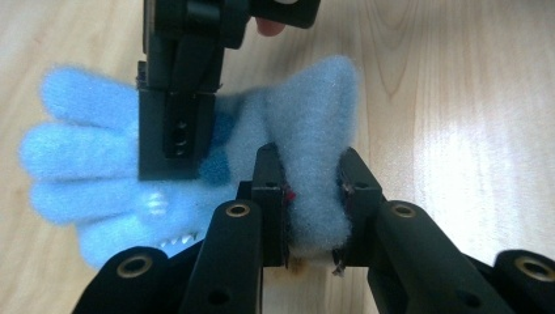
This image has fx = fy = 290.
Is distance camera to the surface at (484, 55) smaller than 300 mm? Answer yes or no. yes
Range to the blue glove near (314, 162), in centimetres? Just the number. 8
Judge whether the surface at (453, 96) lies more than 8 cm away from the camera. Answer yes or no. yes
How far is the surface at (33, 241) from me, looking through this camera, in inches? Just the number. 7
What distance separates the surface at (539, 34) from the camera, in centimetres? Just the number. 14
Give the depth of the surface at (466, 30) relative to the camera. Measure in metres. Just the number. 0.15
